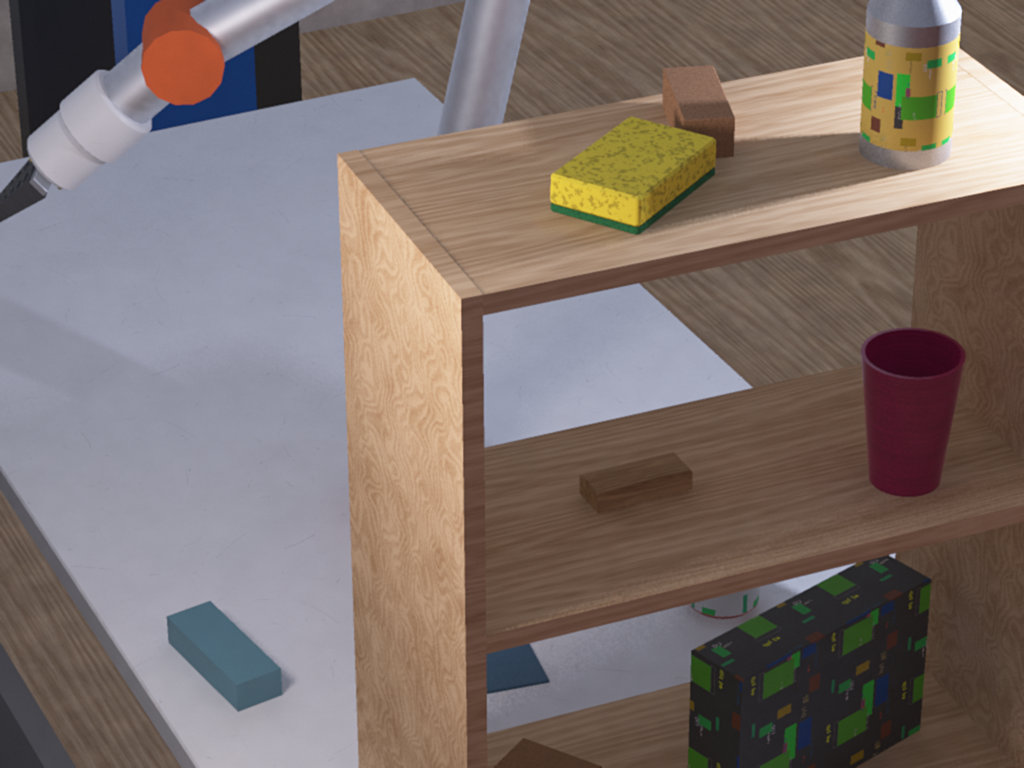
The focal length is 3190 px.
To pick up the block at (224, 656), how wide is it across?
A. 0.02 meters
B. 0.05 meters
B. 0.05 meters
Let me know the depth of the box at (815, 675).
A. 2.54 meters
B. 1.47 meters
A. 2.54 meters
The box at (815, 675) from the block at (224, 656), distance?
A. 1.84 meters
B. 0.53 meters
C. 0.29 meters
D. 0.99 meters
B. 0.53 meters
